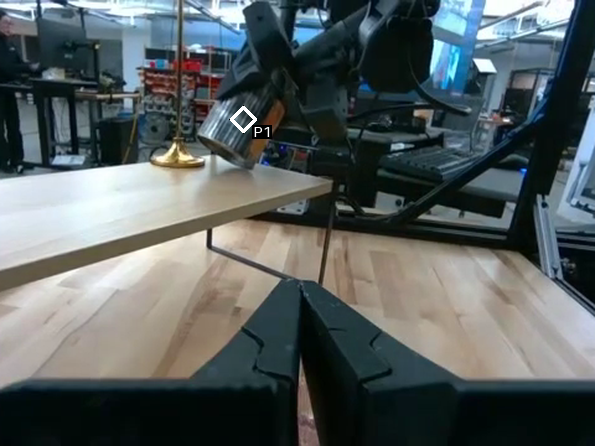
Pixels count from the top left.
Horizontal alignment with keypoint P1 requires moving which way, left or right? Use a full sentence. Horizontally, keypoint P1 is offset from the gripper to the left.
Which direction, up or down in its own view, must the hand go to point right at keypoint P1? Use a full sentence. Judging by the wrist camera, the tool tip reaches alignment with keypoint P1 by moving up.
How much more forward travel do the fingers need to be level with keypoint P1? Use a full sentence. Along the gripper's pointing direction, keypoint P1 lies ahead of the fingertips by 34.6 cm.
